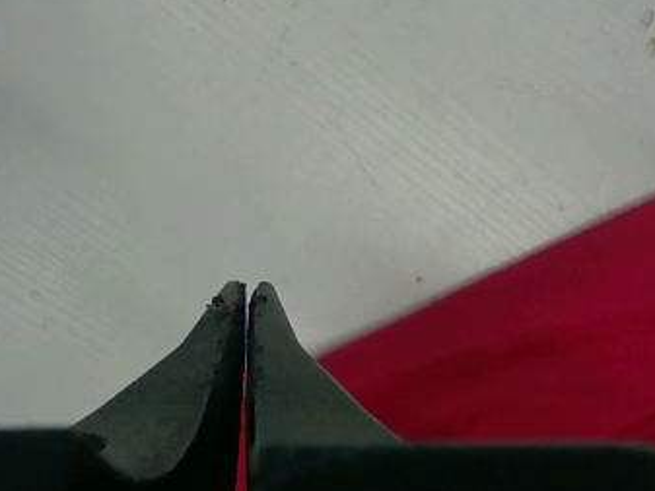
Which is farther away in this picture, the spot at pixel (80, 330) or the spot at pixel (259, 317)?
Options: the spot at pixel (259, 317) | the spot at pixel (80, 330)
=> the spot at pixel (80, 330)
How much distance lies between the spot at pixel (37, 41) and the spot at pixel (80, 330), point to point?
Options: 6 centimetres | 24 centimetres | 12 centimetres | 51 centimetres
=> 12 centimetres
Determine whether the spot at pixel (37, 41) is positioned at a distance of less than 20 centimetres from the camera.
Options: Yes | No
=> No
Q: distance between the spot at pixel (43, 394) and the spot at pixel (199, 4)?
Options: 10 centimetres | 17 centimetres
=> 17 centimetres
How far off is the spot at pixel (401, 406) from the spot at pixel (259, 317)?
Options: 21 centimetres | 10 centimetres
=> 21 centimetres
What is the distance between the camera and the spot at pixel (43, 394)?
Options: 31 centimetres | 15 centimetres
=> 31 centimetres
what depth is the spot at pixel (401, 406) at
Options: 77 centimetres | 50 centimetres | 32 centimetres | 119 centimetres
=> 32 centimetres
